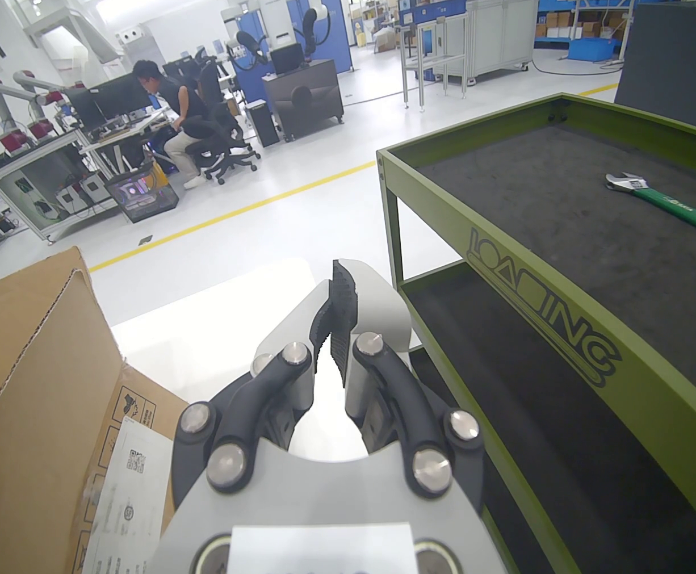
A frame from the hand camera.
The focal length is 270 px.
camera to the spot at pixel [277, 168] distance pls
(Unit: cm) 242.6 cm.
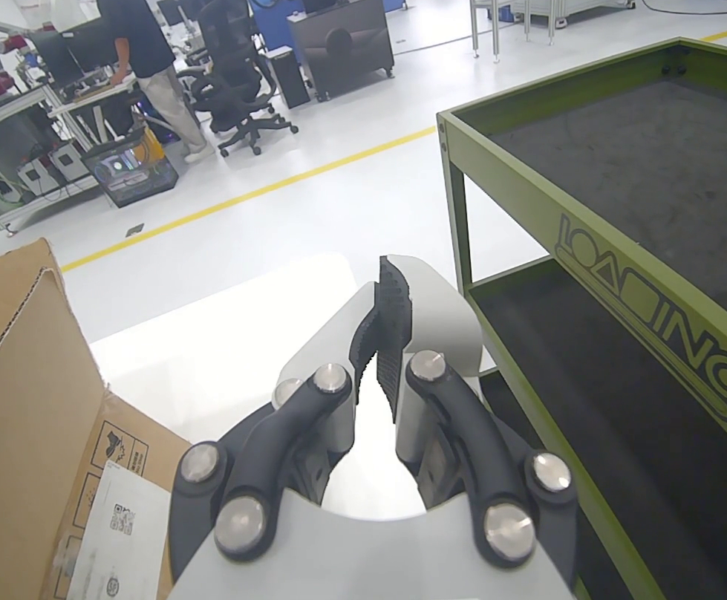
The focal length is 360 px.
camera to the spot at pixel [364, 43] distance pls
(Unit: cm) 274.6 cm.
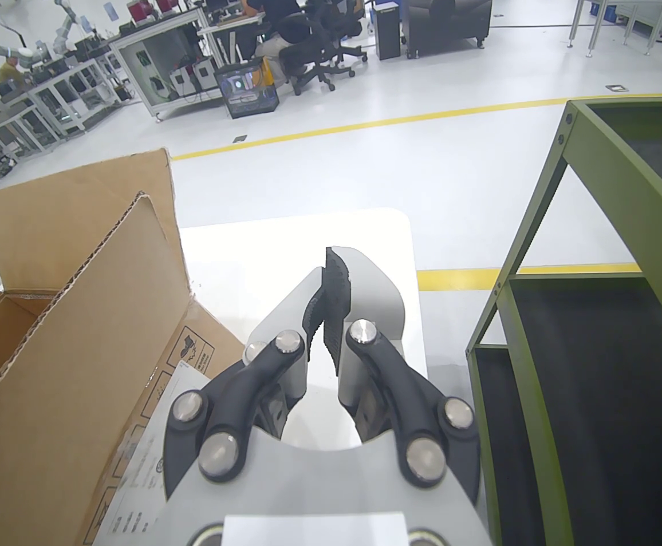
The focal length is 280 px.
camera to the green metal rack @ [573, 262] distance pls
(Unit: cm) 101.2 cm.
